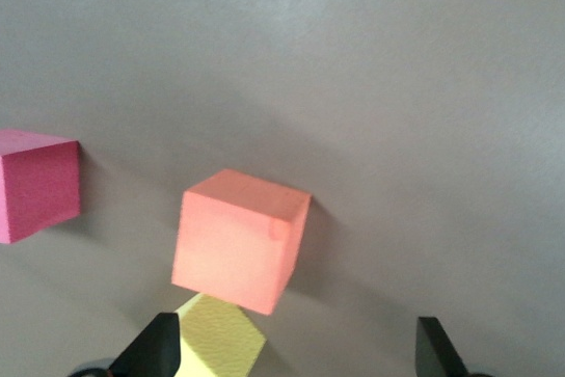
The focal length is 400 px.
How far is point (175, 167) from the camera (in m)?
0.28
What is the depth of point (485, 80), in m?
0.23
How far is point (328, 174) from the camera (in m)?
0.27
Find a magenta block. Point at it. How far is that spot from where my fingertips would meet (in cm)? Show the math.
Where the fingertips would meet: at (298, 337), depth ≈ 16.4 cm
Magenta block: at (29, 185), depth ≈ 26.1 cm
Ahead = object depth − fingertip depth = 26.1 − 16.4 = 9.7 cm
Right of the fingertips ≈ -18.3 cm
Down from the fingertips ≈ -6.2 cm
Distance = √(ahead² + right² + down²) = √(9.7² + (-18.3)² + (-6.2)²) = 21.6 cm
